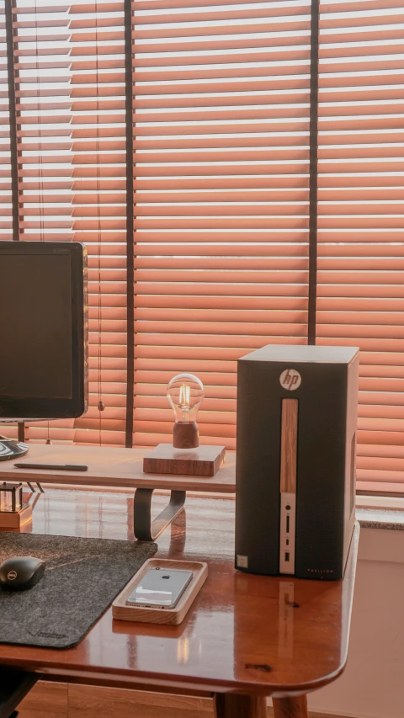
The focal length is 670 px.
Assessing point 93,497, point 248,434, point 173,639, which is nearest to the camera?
point 173,639

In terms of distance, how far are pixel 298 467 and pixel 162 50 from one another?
51.8 inches

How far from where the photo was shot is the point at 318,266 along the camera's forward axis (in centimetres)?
186

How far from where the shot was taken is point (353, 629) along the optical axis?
69.2 inches

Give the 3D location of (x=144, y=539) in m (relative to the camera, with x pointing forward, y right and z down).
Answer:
(1.38, -0.12, 0.37)

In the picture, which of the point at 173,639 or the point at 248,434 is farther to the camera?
the point at 248,434

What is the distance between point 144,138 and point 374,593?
1410mm

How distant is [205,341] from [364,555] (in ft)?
2.36

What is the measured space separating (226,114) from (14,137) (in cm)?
65

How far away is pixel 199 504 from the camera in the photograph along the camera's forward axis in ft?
5.64

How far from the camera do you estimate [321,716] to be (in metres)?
1.77

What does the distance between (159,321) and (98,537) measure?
0.75 metres

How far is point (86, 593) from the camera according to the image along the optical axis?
43.9 inches

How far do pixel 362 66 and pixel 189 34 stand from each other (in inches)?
19.1

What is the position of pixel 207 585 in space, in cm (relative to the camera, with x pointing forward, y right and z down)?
(117, 1, 39)

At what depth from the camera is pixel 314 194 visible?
1845 millimetres

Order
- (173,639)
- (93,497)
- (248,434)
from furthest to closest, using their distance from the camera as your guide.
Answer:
(93,497) > (248,434) > (173,639)

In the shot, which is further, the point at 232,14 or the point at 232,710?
the point at 232,14

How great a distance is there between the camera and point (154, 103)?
1924 millimetres

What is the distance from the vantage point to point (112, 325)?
2006 mm

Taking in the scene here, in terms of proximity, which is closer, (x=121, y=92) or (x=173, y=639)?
(x=173, y=639)

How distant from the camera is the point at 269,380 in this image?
3.90 feet

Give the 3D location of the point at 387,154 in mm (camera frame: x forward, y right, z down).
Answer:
(1796, 494, -544)
